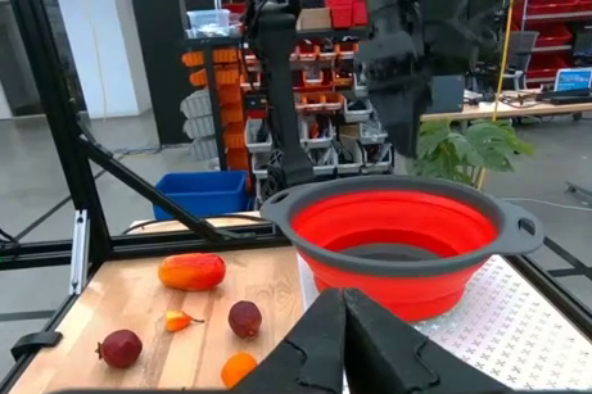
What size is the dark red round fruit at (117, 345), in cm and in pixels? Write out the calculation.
Real span ≈ 4.5 cm
Opposite edges: (109, 335), (131, 364)
Span in pixels = √((131 − 109)² + (364 − 335)²) = 36 px
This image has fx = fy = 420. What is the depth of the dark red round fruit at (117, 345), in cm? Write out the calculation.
Depth = focal length × real span ÷ span in pixels = 420 × 4.5 ÷ 36 = 52.5 cm
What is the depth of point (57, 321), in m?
0.629
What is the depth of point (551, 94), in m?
2.531
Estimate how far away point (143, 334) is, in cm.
58.7
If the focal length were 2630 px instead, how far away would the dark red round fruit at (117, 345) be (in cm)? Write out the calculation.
Depth = focal length × real span ÷ span in pixels = 2630 × 4.5 ÷ 36 = 328.8 cm
